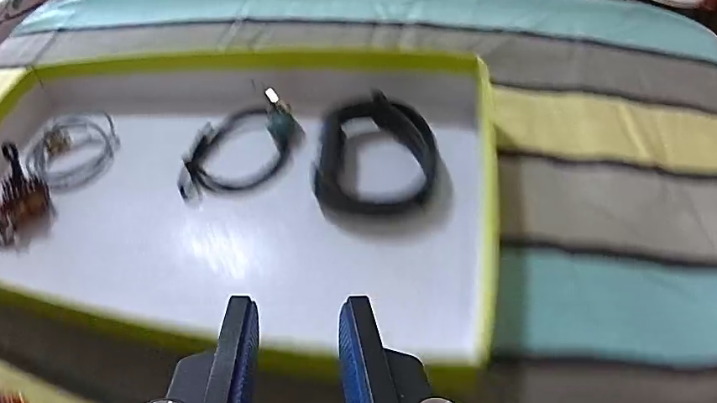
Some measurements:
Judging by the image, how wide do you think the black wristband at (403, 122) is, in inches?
2.0 inches
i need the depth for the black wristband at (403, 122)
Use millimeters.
231 millimeters
